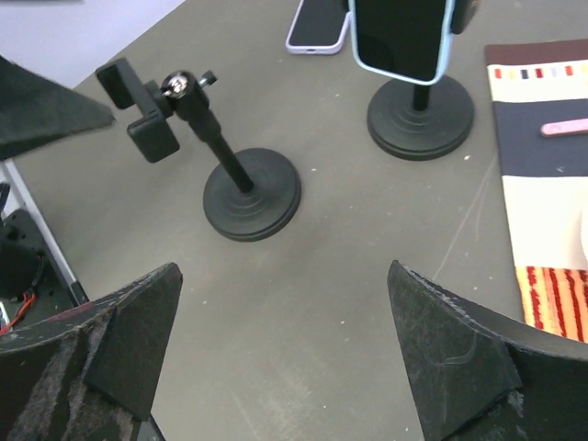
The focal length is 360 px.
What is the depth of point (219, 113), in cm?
47.1
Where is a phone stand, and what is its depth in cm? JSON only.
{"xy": [417, 123], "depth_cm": 37.9}
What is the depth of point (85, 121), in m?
0.232
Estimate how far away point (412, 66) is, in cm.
27.7
